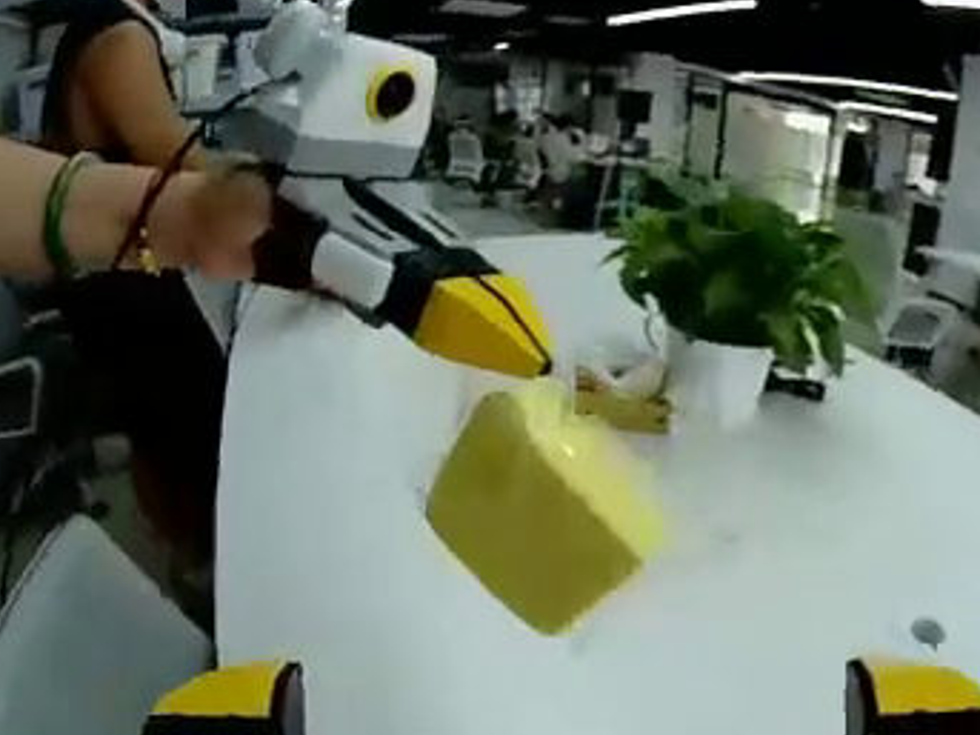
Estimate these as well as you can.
- Pretend the robot grabs the yellow silicone block at pixel (544, 501) and brings it to the potted plant. Does the gripper carry it left or right in the frame?
- right
- Measured from the camera, is the potted plant closer or farther than the yellow silicone block at pixel (544, 501)?
- farther
- If the potted plant were slid to the yellow silicone block at pixel (544, 501), which way would it move in the image, down or up?
- down
